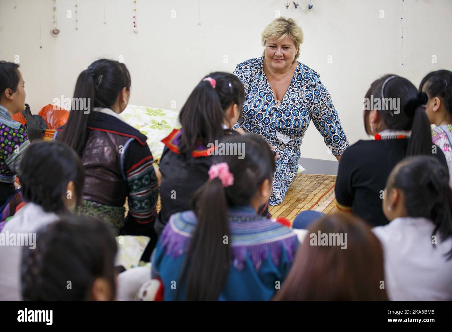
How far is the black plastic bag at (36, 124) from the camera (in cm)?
409.4
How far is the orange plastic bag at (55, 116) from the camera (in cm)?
441.4
